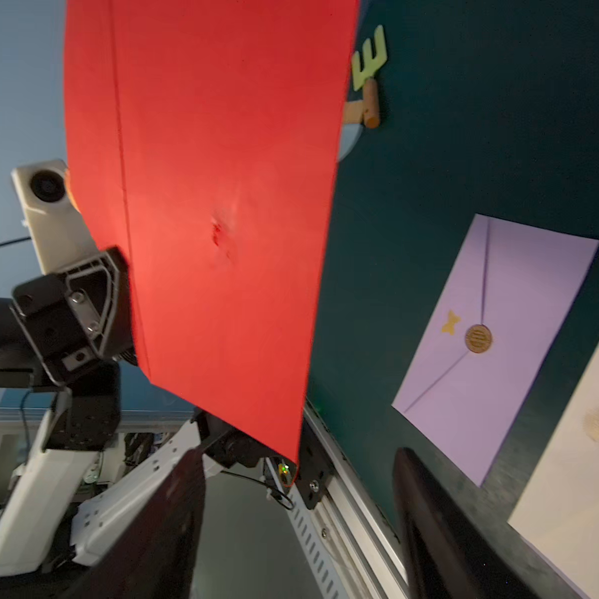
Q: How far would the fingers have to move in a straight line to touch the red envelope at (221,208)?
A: 88 mm
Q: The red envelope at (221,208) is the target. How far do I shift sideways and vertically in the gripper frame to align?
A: left: 28 mm, then up: 53 mm
